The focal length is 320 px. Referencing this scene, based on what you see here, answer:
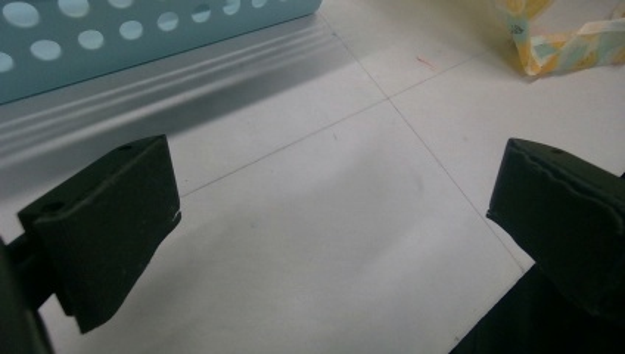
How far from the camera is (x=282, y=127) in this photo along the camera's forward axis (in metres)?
0.15

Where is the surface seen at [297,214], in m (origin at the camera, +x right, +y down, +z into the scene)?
(-0.007, 0.016, 0.137)

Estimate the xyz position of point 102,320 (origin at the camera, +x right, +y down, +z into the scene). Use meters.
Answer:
(-0.042, 0.029, 0.063)

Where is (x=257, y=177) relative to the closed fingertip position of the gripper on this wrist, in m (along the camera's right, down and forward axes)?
(-0.029, 0.005, 0.032)

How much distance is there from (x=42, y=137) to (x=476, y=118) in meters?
0.21

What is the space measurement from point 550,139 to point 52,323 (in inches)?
9.84

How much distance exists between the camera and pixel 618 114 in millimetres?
219

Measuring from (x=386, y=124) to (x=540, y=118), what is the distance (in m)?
0.11

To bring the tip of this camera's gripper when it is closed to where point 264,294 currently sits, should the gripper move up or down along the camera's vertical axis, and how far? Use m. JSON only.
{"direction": "down", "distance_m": 0.049}

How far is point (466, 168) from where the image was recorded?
16.8 centimetres

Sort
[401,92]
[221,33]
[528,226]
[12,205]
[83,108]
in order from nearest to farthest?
[528,226]
[12,205]
[83,108]
[221,33]
[401,92]

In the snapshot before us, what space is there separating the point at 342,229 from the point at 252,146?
2.15 inches

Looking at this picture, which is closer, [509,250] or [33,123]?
[33,123]

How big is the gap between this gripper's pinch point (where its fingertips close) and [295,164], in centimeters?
4.1

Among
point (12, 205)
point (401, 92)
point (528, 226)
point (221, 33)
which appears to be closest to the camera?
point (528, 226)

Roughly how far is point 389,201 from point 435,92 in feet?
0.26

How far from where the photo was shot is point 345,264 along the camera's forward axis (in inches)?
5.21

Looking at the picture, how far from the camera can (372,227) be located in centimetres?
14.2

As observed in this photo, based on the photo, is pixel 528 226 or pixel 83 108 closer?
pixel 528 226

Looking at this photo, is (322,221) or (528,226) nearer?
(528,226)

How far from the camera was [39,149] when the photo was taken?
0.404 feet

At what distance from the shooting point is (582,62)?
227mm

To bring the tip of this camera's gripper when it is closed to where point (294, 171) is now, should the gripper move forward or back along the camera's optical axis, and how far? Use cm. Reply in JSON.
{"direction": "forward", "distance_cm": 3.7}

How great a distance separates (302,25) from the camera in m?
0.18

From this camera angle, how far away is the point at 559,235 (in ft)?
0.21

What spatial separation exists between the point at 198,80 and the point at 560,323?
200 millimetres

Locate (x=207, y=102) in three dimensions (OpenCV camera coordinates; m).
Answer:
(-0.049, -0.035, 0.149)
